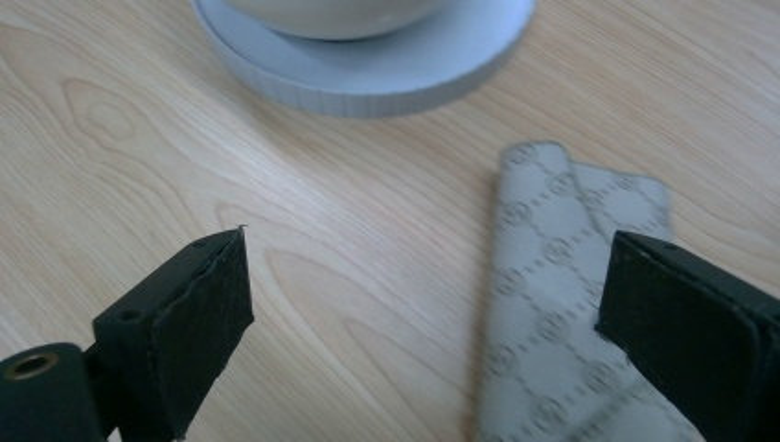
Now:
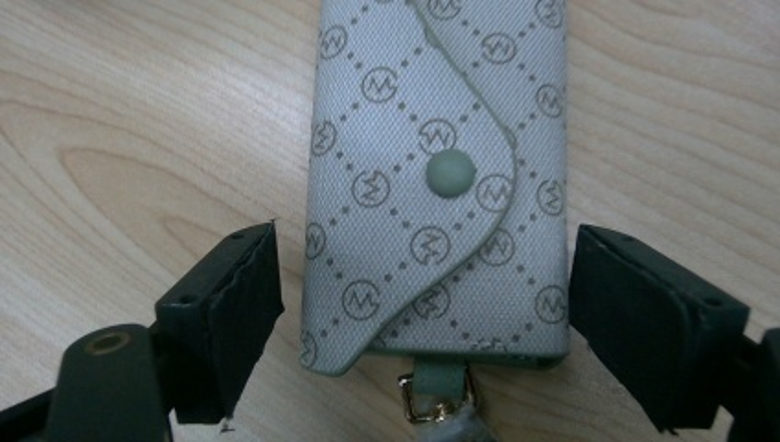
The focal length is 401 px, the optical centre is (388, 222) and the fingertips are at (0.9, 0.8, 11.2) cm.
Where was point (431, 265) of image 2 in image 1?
[603, 395]
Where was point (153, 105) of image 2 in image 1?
[347, 227]
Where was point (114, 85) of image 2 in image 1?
[318, 207]
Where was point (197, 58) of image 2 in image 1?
[386, 198]
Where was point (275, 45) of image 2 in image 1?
[448, 200]
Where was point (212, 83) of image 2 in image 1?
[395, 218]
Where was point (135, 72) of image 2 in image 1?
[336, 200]
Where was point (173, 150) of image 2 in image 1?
[359, 265]
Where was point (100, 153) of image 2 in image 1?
[299, 258]
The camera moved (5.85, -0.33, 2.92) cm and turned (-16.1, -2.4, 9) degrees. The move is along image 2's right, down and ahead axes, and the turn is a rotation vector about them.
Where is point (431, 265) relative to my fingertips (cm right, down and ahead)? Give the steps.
Match in image 1: (603, 395)
Lens distortion: small
Without the rotation = (603, 395) rotated by (16.1, 2.4, -9) degrees = (625, 241)
Shift in x = 625 - 431 = 194 px
Pixels from centre = 625 - 388 = 237 px
Depth = (focal length · move right - pixels from centre · move ahead) / shift = (401 · 5.85 - 237 · 2.92) / 194 = (2345.85 - 692.04) / 194 = 1653.81 / 194 = 8.5 cm
Right of the camera = (x - centre x) · depth / focal length = (431 - 388) · 8.5 / 401 = 0.9 cm
Down from the camera = (y - centre y) · depth / focal length = (265 - 222) · 8.5 / 401 = 0.9 cm
From the fingertips = (right, down, depth) - fingertips = (0.9, 0.9, 8.5) - (0.9, 0.8, 11.2) = (0.0, 0.1, -2.7) cm
If I closed now, would that point be between the fingertips? maybe
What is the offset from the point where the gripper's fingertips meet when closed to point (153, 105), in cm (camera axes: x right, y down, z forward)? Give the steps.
Match in image 1: (347, 227)
Lens distortion: small
Without the rotation = (347, 227) rotated by (16.1, 2.4, -9) degrees = (355, 118)
Shift in x = 355 - 153 = 202 px
Pixels from centre = 355 - 388 = -33 px
Depth = (focal length · move right - pixels from centre · move ahead) / shift = (401 · 5.85 - (-33) · 2.92) / 202 = (2345.85 - (-96.36)) / 202 = 2442.21 / 202 = 12.1 cm
Right of the camera = (x - centre x) · depth / focal length = (153 - 388) · 12.1 / 401 = -7.1 cm
Down from the camera = (y - centre y) · depth / focal length = (105 - 222) · 12.1 / 401 = -3.5 cm
From the fingertips = (right, down, depth) - fingertips = (-7.1, -3.5, 12.1) - (0.9, 0.8, 11.2) = (-8.0, -4.3, 0.9) cm
If I closed now, would that point be between the fingertips? no
